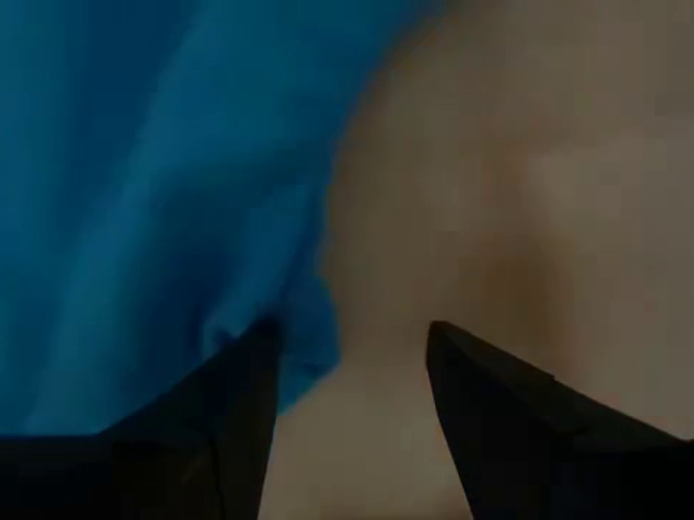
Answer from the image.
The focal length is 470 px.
depth of pixel (677, 370) - 11.2 centimetres
pixel (2, 71) camera distance - 10.7 centimetres
pixel (233, 421) z-depth - 6.3 centimetres
pixel (579, 25) z distance from camera - 10.3 centimetres
measured depth of pixel (266, 162) - 10.6 centimetres
pixel (485, 55) distance from pixel (677, 370) - 8.5 centimetres
estimated depth of pixel (485, 55) - 10.4 centimetres
